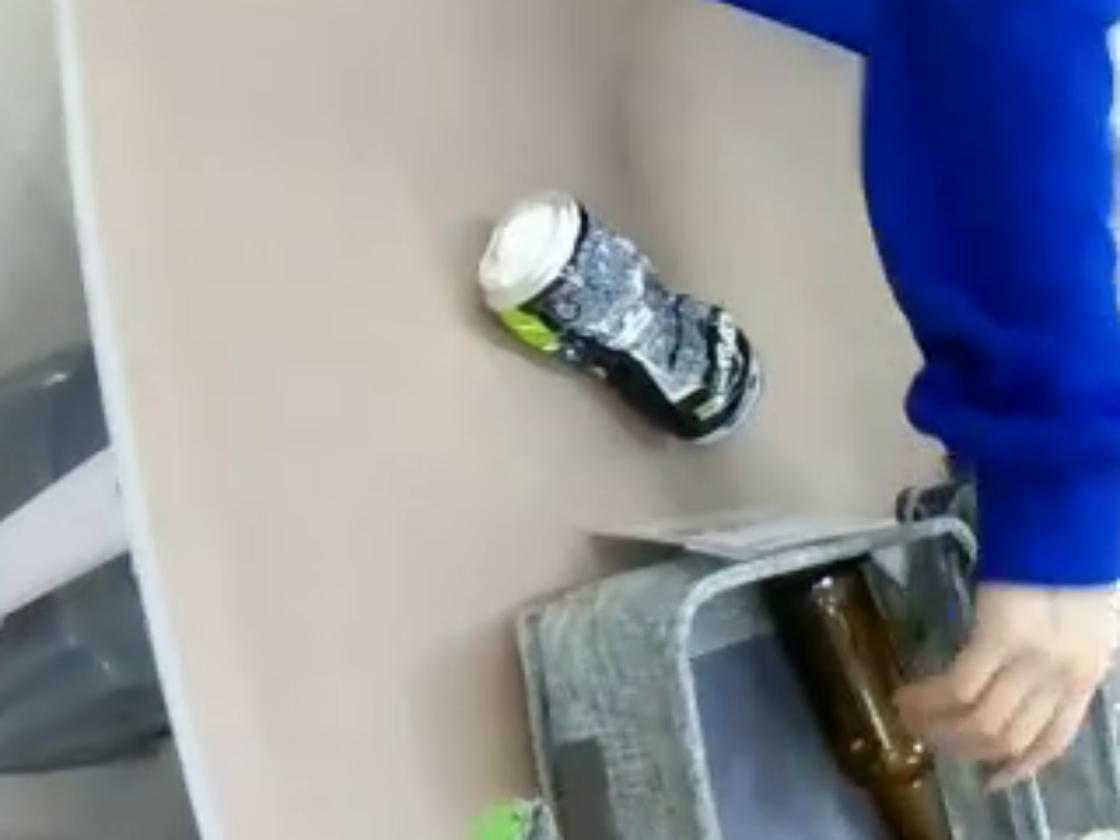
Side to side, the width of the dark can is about 5.1 cm.
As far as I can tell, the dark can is 49.8 cm from the camera.
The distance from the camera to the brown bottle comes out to 58.1 cm.
